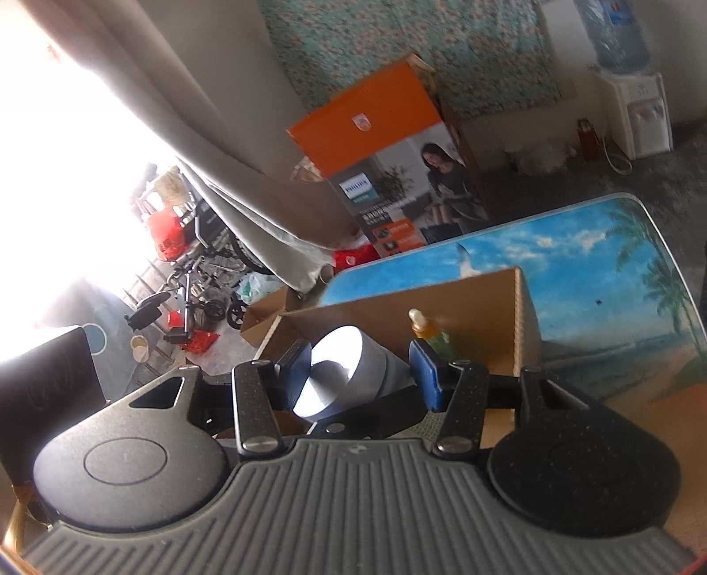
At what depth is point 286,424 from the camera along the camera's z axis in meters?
0.382

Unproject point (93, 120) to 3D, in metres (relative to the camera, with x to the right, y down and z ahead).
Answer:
(-1.792, -1.014, 1.540)

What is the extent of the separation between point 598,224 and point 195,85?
4.733 ft

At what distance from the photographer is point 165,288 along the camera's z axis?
1.872m

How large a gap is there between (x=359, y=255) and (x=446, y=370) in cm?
136.3

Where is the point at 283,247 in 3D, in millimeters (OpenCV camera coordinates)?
(-353, -112, 1564)

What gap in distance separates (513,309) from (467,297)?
1.93 inches

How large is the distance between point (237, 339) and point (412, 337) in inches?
64.01

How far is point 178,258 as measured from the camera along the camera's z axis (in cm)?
185.2

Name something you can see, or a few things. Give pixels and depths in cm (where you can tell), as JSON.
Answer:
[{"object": "wheelchair", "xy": [208, 283], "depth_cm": 183.2}, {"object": "open cardboard box", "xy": [477, 305], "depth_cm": 31.7}, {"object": "table", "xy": [597, 274], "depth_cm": 33.4}, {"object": "green dropper bottle", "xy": [431, 332]}]

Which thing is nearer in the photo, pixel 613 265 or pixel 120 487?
pixel 120 487

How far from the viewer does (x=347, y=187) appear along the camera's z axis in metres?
1.121

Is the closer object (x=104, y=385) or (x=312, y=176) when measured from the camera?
(x=312, y=176)

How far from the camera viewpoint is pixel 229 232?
181.5 cm

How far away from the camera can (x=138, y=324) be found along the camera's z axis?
1.654 m

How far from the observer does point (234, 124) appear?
125.6 cm

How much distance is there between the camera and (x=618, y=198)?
385 mm

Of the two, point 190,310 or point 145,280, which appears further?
point 145,280
